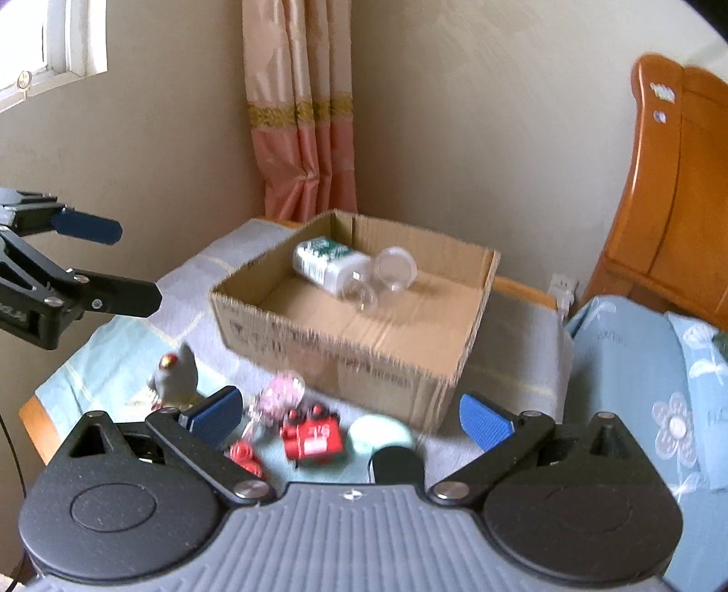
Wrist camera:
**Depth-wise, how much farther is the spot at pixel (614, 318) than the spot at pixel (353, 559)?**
52.1 cm.

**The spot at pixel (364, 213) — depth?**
109.6 cm.

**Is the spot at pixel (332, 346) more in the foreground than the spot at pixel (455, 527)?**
No.

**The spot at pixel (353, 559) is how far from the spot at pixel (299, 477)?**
24.7 cm.

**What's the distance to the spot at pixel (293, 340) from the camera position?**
29.5 cm.

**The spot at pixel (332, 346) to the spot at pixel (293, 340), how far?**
4.1 cm.

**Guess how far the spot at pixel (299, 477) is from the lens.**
26.0 cm.

